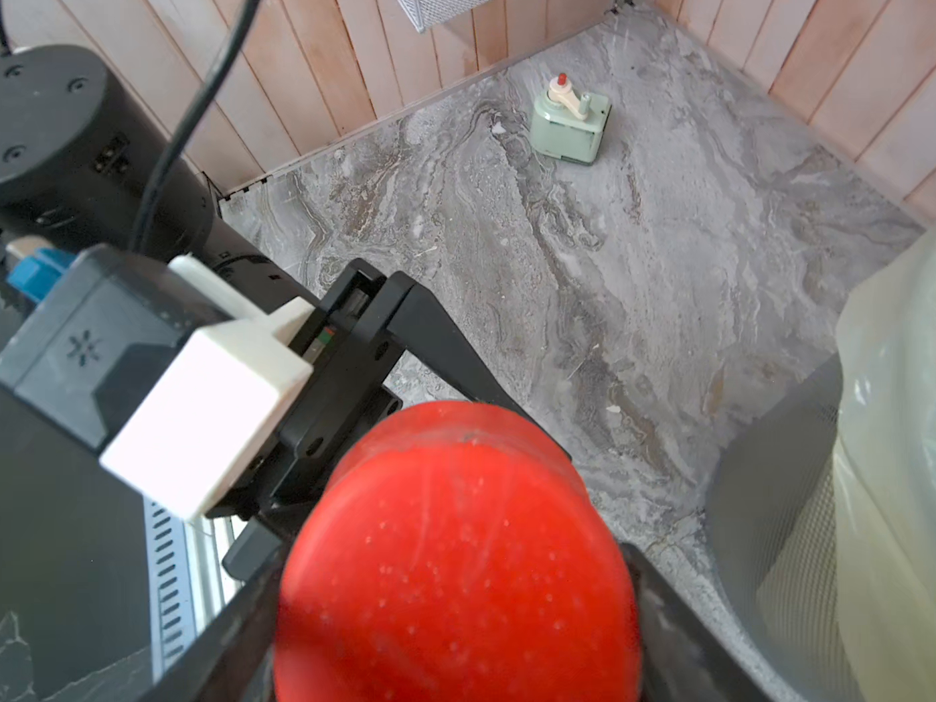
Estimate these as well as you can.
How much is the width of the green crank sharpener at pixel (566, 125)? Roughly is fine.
8 centimeters

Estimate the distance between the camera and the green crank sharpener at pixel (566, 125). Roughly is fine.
52 centimeters

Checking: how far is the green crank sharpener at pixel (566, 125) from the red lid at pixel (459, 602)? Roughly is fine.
53 centimeters

